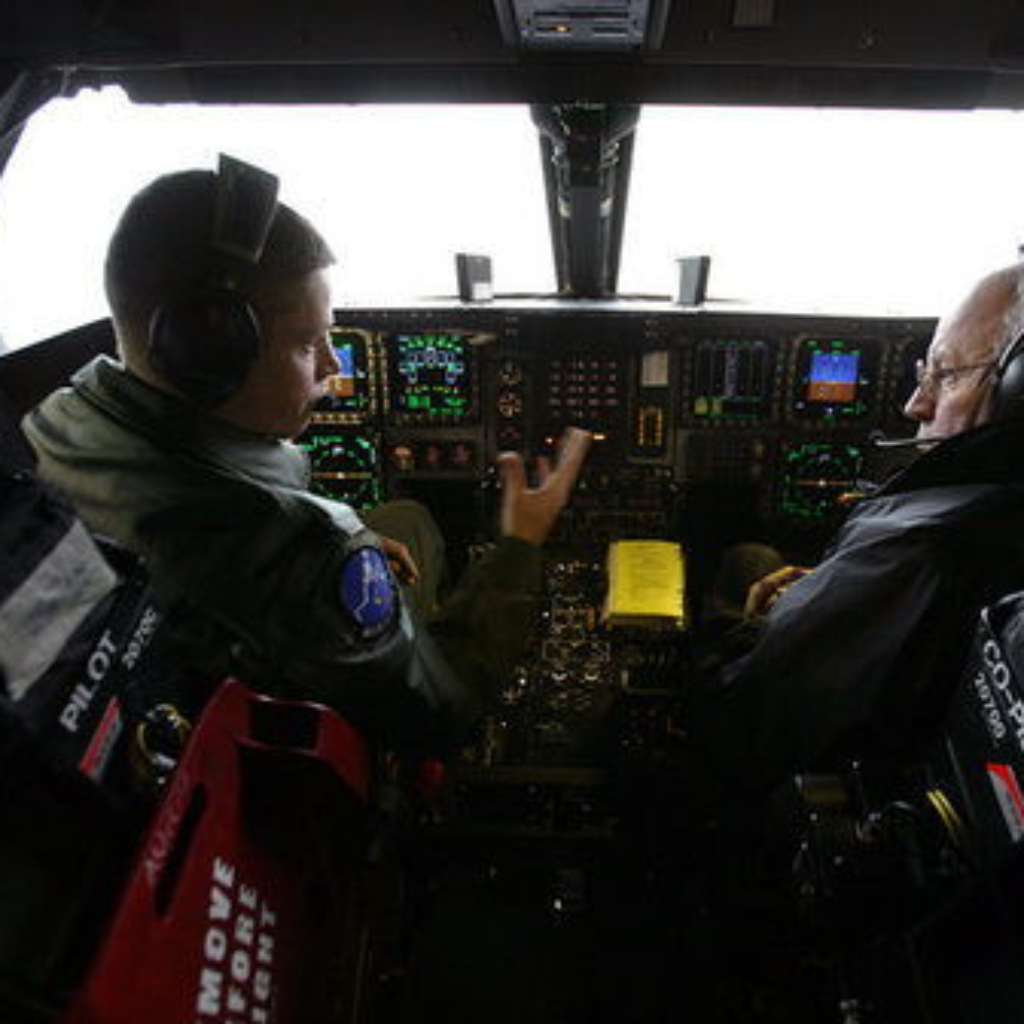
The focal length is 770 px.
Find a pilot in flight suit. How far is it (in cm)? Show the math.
Location: (257, 495)
Endpoints: (111, 245), (464, 739)
Apparent size = √((464 - 111)² + (739 - 245)²) = 607 px
True size ≈ 53.9 cm
Depth = focal length × true size / apparent size = 770 × 53.9 / 607 = 68.4 cm
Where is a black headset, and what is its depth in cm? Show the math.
Location: (217, 300)
Endpoints: (190, 397), (251, 166)
Apparent size = √((251 - 190)² + (397 - 166)²) = 239 px
True size ≈ 21.1 cm
Depth = focal length × true size / apparent size = 770 × 21.1 / 239 = 68.0 cm
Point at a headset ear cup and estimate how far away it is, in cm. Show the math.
Location: (205, 342)
Endpoints: (199, 403), (208, 291)
Apparent size = √((208 - 199)² + (403 - 291)²) = 112 px
True size ≈ 9.9 cm
Depth = focal length × true size / apparent size = 770 × 9.9 / 112 = 68.1 cm
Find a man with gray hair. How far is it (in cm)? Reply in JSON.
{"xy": [940, 525], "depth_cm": 74.2}
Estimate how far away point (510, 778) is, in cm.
106.3
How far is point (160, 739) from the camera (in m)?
0.508
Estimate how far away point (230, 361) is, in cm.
68.2
